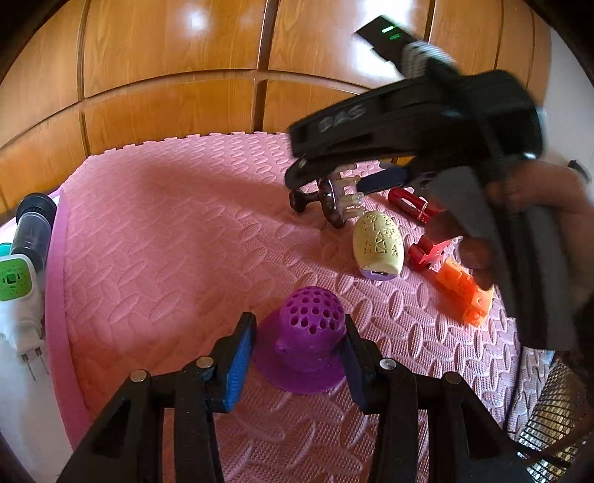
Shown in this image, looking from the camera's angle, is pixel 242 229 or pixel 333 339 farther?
pixel 242 229

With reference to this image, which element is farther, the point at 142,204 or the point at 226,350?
the point at 142,204

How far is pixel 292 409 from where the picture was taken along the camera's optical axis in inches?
3.78

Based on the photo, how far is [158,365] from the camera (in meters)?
0.097

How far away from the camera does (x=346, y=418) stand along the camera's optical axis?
0.310 ft

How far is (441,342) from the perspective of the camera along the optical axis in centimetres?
13.4

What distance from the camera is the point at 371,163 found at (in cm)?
37.6

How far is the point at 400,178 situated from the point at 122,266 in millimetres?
233

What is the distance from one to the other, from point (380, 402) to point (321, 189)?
155mm

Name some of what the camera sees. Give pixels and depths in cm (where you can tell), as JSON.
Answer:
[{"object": "cream carved egg-shaped case", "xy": [379, 245], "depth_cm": 15.9}, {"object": "dark cylinder", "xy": [33, 230]}, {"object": "purple perforated dome", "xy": [310, 327], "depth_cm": 9.5}, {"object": "pink foam mat", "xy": [167, 242], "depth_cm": 16.3}, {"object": "red block", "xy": [427, 253], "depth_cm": 16.8}, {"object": "orange block", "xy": [466, 294], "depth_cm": 15.5}]

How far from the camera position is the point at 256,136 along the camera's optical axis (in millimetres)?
383

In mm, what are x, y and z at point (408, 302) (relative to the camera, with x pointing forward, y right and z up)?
(157, 87, -33)

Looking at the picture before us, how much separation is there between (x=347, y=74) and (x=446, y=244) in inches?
16.68

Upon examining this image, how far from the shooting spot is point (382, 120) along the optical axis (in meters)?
0.075

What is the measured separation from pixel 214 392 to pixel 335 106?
4.96 inches

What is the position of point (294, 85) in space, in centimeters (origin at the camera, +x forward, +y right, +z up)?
(35.8, -0.2, 34.6)

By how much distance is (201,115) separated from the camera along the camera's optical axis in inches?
13.74

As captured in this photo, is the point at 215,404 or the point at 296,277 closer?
the point at 215,404
